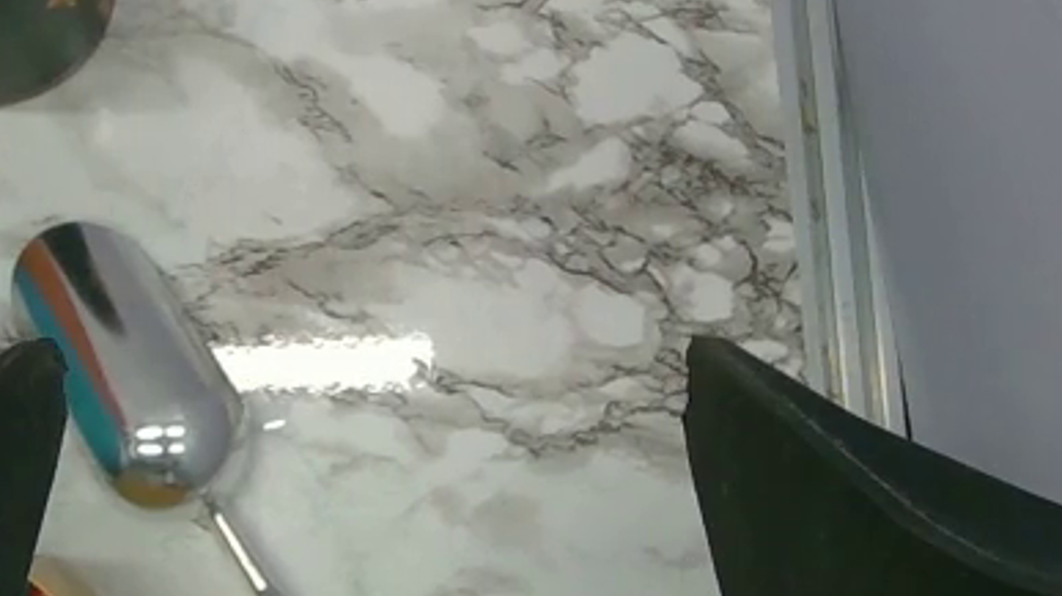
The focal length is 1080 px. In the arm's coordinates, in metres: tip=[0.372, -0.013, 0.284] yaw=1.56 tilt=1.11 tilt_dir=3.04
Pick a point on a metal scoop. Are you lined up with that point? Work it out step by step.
Metal scoop: pixel (160, 410)
Where the gripper would land if it went straight down: (262, 439)
Error right in the picture ≈ -0.037 m
Error up in the picture ≈ 0.008 m
Picture right, in the arm's axes = (cos(yaw), sin(yaw)) = (cos(1.56), sin(1.56)) = (0.011, 1.000)
Picture up, in the arm's axes = (-sin(yaw), cos(yaw)) = (-1.000, 0.011)
Move = error right · picture right + error up · picture up = -0.037 · (0.011, 1.000) + 0.008 · (-1.000, 0.011) = (-0.008, -0.037) m
Goal = tip + move = (0.372, -0.013) + (-0.008, -0.037) = (0.364, -0.050) m
Length of the move = √((-0.008)² + (-0.037)²) = 0.038 m
Lined up (within 0.02 m)? 0.038 ≥ 0.02, so no
